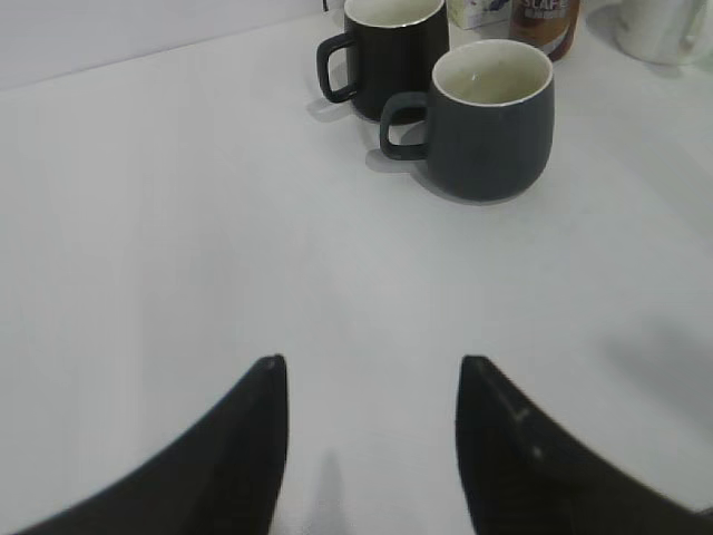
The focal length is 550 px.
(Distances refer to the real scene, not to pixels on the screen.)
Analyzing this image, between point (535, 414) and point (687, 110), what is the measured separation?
17.29 inches

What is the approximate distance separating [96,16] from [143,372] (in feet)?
1.348

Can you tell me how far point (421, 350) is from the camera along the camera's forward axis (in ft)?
1.044

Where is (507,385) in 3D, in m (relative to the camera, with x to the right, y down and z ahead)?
(0.028, 0.025, 0.101)

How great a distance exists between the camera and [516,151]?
0.358 m

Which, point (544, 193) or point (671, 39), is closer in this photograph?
point (544, 193)

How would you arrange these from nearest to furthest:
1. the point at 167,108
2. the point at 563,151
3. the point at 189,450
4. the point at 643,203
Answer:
the point at 189,450 → the point at 643,203 → the point at 563,151 → the point at 167,108

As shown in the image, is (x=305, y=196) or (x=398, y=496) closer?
(x=398, y=496)

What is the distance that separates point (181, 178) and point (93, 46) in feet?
0.793

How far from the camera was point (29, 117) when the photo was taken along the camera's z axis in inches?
21.39

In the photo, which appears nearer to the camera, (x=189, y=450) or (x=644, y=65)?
(x=189, y=450)

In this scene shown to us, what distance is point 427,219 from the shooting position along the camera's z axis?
38.8 cm

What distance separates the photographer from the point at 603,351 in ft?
0.997

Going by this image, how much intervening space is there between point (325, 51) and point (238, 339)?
0.234 meters

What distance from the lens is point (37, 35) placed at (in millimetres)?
558

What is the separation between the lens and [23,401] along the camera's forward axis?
0.327 metres

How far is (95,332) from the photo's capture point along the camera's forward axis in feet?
1.165

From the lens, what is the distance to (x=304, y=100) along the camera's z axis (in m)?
0.507

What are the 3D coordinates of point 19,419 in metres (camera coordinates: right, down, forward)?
(-0.195, 0.099, 0.320)

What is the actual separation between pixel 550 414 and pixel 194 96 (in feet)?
1.403

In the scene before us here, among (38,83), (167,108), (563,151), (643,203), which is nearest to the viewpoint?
(643,203)

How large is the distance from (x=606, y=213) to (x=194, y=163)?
1.056 ft

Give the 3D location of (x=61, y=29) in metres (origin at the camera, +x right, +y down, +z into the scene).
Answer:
(-0.299, -0.222, 0.561)
